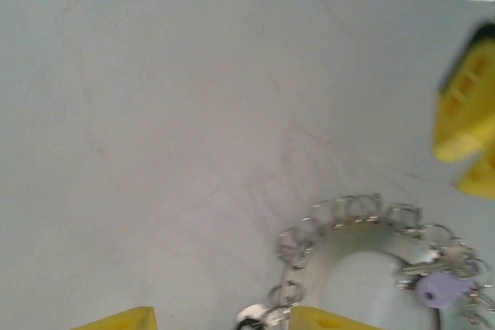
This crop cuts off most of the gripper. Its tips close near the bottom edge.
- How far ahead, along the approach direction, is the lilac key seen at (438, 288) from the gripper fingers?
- 12.6 cm
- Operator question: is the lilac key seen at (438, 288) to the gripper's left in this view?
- no
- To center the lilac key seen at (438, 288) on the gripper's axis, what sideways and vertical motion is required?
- 15.9 cm to the right and 9.6 cm down
